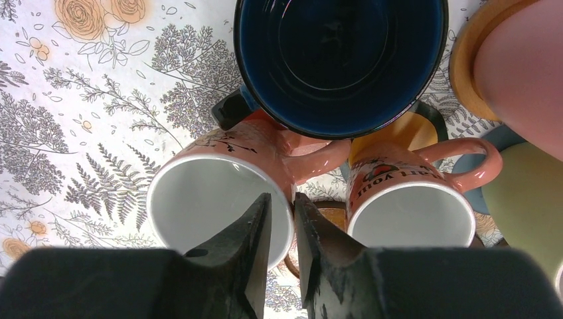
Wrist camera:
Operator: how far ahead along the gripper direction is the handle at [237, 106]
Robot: Approx. 3.3 cm.
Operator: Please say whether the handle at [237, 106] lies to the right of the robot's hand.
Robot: Nope.
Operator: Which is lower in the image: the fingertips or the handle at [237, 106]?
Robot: The fingertips.
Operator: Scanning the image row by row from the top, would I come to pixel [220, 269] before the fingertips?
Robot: Nope.
